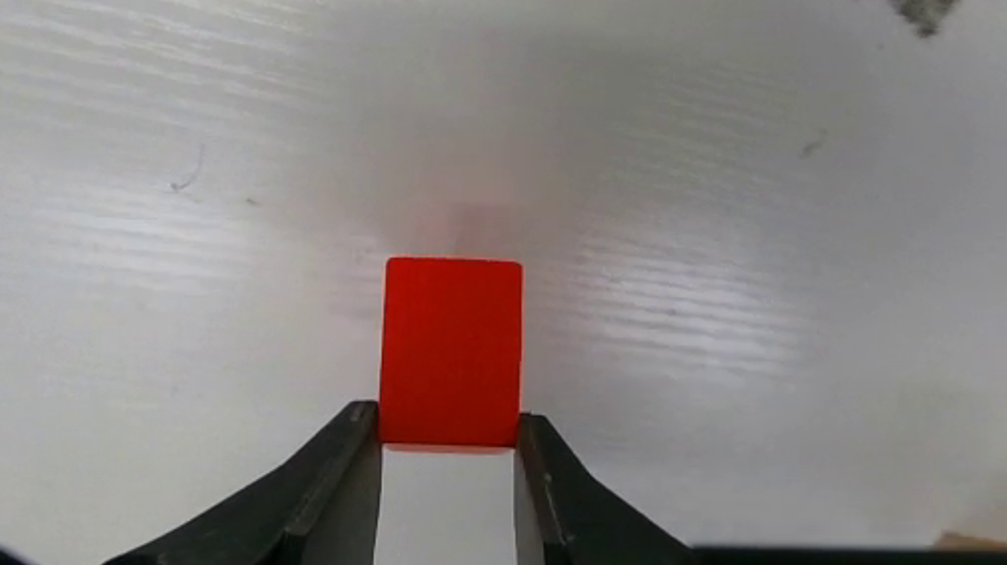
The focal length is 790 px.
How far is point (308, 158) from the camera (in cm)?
16.4
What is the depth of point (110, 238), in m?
0.17
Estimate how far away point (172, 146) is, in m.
0.16
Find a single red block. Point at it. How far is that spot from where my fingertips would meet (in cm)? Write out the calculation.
Where the fingertips would meet: at (445, 424), depth ≈ 14.9 cm
Single red block: at (452, 356), depth ≈ 13.9 cm
Forward = object depth - fingertip depth = 13.9 - 14.9 = -1.0 cm
Right of the fingertips ≈ 0.2 cm
Down from the fingertips ≈ -1.3 cm
Distance = √(forward² + right² + down²) = √((-1.0)² + 0.2² + (-1.3)²) = 1.7 cm
